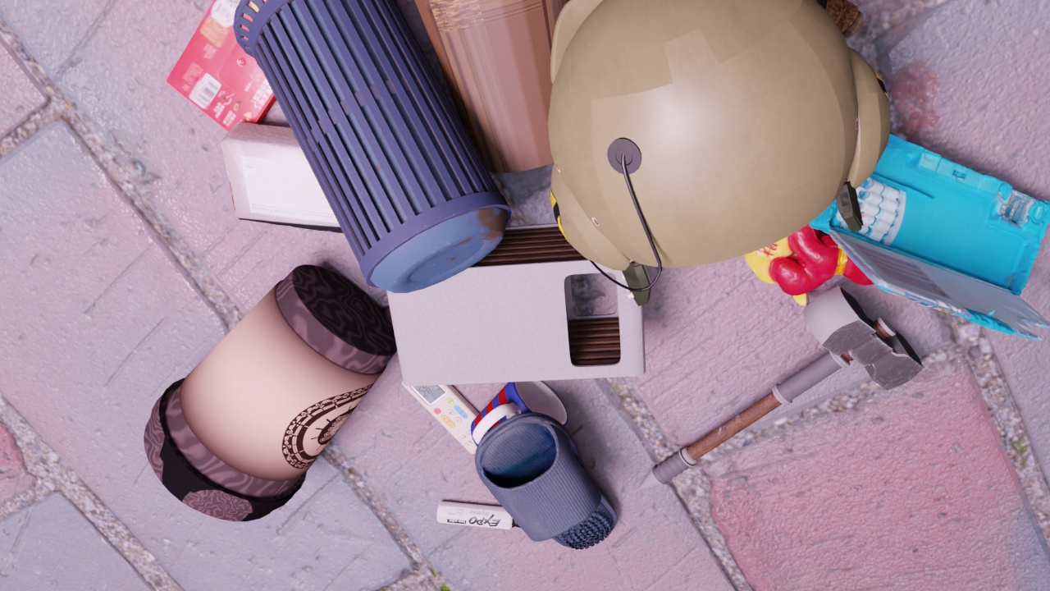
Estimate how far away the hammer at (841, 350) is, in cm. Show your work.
Opposite edges: (642, 485), (923, 366)
Actual span across the view ≈ 31.8 cm
Apparent span = √((923 - 642)² + (485 - 366)²) = 305 px
Focal length ≈ 750 px
Depth = focal length · actual span / apparent span = 750 · 31.8 / 305 = 78.2 cm
